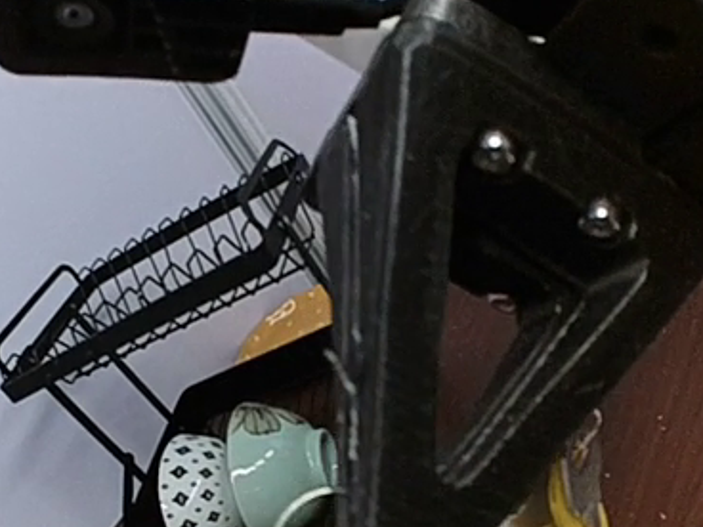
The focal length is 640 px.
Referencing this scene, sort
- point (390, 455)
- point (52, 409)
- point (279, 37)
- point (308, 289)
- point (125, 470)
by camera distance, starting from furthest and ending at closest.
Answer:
point (308, 289)
point (279, 37)
point (52, 409)
point (125, 470)
point (390, 455)

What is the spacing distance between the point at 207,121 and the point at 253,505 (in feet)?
1.889

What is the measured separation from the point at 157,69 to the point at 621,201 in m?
0.083

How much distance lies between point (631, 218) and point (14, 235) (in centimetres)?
69.7

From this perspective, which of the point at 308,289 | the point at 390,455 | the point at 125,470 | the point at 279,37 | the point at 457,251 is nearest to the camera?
the point at 390,455

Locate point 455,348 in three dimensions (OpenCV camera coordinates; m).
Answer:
(0.105, 0.084, 0.638)

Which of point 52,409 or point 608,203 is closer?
point 608,203

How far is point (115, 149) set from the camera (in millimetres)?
759

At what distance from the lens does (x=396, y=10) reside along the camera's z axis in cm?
11.9

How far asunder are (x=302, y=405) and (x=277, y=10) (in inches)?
23.63

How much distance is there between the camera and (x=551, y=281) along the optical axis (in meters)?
0.115

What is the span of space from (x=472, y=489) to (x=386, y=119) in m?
0.055

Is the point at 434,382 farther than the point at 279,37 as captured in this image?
No

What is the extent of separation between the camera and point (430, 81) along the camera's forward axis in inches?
3.54

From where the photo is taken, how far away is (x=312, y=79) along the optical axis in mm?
767

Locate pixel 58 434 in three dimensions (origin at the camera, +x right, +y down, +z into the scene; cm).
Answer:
(-33.0, 18.8, 65.2)

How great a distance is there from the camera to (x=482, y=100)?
0.092 m

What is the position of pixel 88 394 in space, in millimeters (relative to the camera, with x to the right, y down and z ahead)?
(-303, 147, 687)

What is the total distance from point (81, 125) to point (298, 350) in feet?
1.261

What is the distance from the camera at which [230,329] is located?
84.6cm

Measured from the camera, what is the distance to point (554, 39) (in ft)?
0.311

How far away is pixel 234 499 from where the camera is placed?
487 mm
